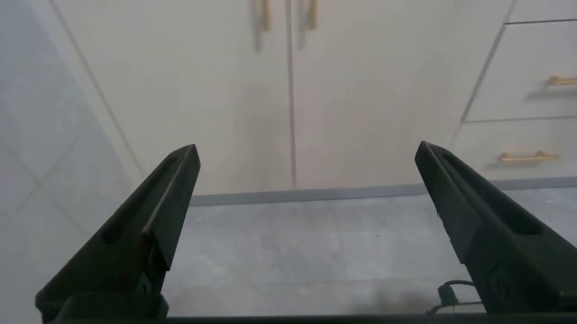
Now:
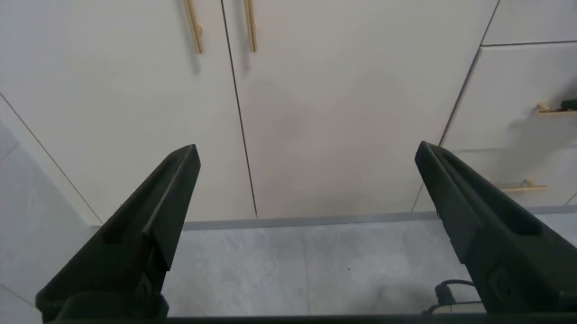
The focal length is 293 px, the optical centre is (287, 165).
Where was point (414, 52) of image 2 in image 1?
[446, 29]
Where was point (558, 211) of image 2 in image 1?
[571, 185]
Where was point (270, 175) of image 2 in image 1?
[311, 146]
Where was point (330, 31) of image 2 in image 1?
[376, 10]
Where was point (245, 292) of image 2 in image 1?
[286, 256]
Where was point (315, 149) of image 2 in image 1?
[354, 121]
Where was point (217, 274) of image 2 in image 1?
[259, 242]
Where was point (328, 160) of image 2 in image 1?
[364, 131]
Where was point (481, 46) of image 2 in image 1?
[506, 24]
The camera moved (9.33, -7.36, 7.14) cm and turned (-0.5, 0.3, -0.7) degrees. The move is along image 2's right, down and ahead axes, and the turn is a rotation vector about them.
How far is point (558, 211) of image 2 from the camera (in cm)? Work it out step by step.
Same point in image 1: (571, 185)
Lens distortion: too large to triangulate
Estimated depth: about 87.3 cm
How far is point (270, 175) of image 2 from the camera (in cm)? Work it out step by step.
Same point in image 1: (311, 146)
Lens distortion: small
Without the rotation = (311, 146) rotated by (0.5, -0.3, 0.7) degrees = (310, 144)
Parallax in x = 310 - 270 = 40 px
Pixels from centre = 310 - 287 = 23 px
Depth = (focal length * move right - pixels from centre * move ahead) / parallax = (293 * 9.33 - 23 * 7.14) / 40 = (2733.69 - 164.22) / 40 = 2569.47 / 40 = 64.2 cm
